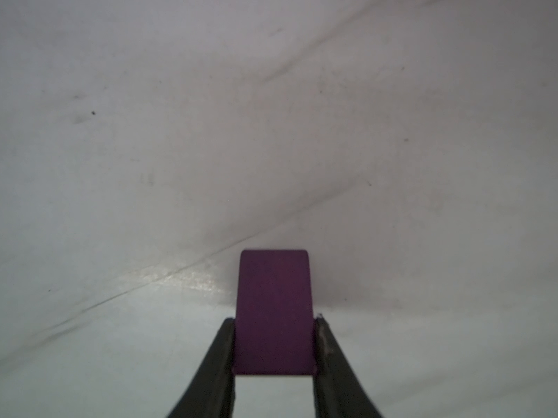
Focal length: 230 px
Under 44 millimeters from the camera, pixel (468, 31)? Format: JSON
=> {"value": false}
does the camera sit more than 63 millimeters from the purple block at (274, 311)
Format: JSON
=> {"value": true}
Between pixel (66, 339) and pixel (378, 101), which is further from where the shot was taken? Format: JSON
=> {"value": "pixel (66, 339)"}
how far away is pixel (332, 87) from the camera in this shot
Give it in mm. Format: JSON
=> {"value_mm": 86}
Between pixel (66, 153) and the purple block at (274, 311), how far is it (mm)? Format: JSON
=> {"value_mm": 100}
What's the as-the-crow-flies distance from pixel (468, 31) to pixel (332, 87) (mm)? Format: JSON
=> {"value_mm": 51}
